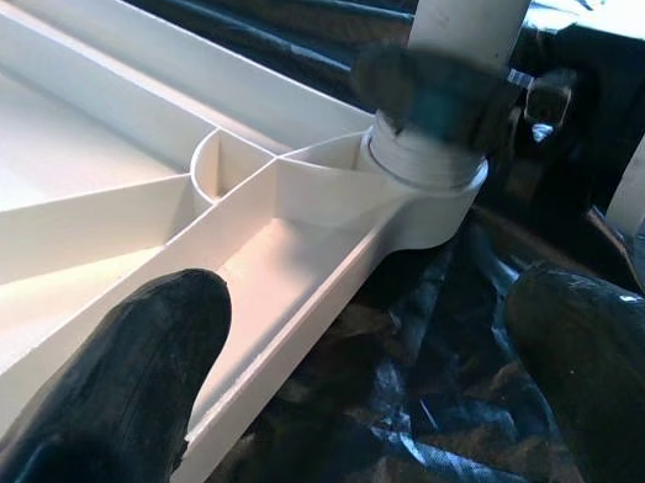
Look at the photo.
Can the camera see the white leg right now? Yes
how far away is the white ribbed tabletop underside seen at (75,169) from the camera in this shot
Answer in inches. ~8.3 inches
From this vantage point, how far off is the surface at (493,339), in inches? ~7.3 inches
